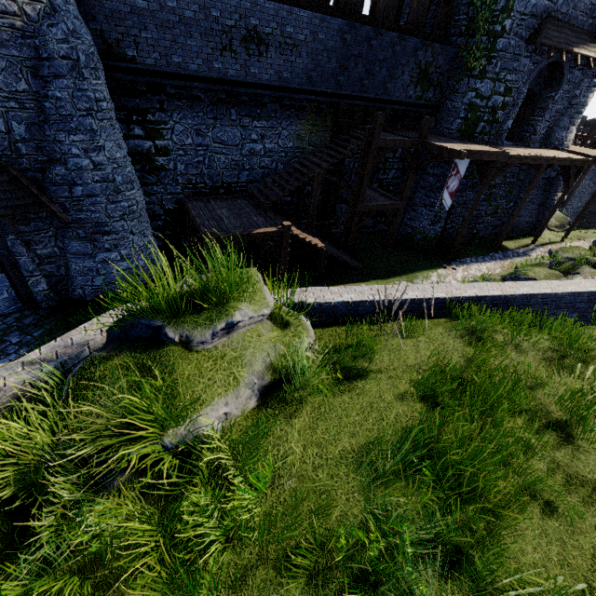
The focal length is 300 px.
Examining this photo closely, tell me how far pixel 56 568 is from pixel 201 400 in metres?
1.62

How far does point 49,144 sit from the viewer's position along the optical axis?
9391 millimetres

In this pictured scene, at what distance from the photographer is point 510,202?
816 inches

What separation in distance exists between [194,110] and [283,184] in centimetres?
470

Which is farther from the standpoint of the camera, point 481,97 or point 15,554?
point 481,97

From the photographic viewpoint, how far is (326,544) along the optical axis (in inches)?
107

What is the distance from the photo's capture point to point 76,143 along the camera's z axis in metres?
9.51

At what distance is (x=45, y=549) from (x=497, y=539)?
3971 millimetres

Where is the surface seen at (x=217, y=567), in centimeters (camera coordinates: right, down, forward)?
(-62, 208, 230)

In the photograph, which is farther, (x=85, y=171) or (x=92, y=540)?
(x=85, y=171)

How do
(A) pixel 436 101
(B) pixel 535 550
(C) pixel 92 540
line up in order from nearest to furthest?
(C) pixel 92 540, (B) pixel 535 550, (A) pixel 436 101

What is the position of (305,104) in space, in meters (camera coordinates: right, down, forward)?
(0.38, -9.19, 14.18)

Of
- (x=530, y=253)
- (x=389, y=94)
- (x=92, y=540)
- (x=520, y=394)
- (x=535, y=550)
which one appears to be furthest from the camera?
(x=530, y=253)

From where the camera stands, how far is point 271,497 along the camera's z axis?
2.96 meters

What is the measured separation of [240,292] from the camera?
13.6 feet

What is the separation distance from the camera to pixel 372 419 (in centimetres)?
380

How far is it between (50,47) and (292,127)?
945cm

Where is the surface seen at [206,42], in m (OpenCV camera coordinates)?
(-3.43, -9.56, 11.15)

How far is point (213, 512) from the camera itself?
281 cm

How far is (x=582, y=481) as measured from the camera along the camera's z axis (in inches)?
136

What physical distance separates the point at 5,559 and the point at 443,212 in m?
20.4

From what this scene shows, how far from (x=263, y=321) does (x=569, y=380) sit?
16.5ft

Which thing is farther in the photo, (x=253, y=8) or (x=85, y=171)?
(x=253, y=8)
